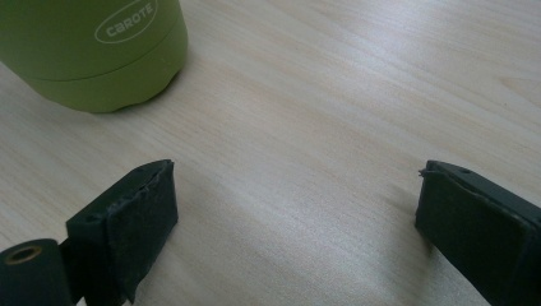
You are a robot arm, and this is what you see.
I want to know how far the surface at (440, 171) is from the camera. roughly 7.6 cm
I want to know how far the surface at (40, 207) is from the camera. roughly 10.4 cm
I want to know how far the surface at (470, 276) is from the camera. roughly 6.8 cm
I want to know how far the surface at (486, 202) is from the camera. roughly 6.2 cm
I want to know how far the surface at (346, 222) is from the camera. roughly 10.1 cm
